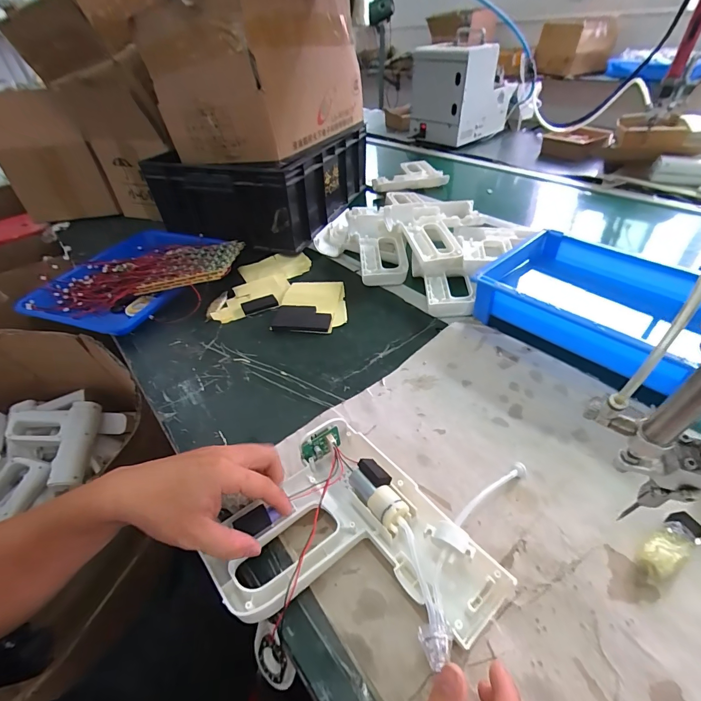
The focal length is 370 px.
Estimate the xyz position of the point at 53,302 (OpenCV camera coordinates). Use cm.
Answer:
(-55.6, -8.9, 69.0)

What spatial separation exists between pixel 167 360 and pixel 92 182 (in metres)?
0.772

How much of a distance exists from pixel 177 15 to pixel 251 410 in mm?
652

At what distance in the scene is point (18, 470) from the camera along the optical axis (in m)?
0.862

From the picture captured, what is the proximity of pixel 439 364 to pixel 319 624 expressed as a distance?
0.331 m

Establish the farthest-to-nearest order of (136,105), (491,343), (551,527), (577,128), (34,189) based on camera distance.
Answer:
(577,128) → (34,189) → (136,105) → (491,343) → (551,527)

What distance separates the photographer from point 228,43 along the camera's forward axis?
0.588 metres

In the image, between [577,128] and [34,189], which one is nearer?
[34,189]

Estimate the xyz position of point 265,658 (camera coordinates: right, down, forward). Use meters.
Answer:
(-0.076, 0.276, 0.330)

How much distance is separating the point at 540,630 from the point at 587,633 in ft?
0.116

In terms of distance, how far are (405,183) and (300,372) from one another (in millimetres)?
738

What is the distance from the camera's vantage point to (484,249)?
68.5 centimetres

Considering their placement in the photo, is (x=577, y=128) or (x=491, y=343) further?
(x=577, y=128)

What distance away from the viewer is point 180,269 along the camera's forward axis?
2.250ft

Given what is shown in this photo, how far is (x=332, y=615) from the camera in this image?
0.977ft

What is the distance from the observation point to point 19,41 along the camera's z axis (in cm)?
80.2

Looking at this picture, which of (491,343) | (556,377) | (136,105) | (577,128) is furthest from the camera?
(577,128)

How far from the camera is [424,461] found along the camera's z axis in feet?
1.320

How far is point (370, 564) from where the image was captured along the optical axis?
1.069ft

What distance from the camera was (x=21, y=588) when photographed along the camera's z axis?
0.285 m

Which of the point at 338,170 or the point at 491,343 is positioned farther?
the point at 338,170

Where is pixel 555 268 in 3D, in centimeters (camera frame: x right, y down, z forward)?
(35.7, -14.2, 64.0)

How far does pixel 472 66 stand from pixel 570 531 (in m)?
1.342
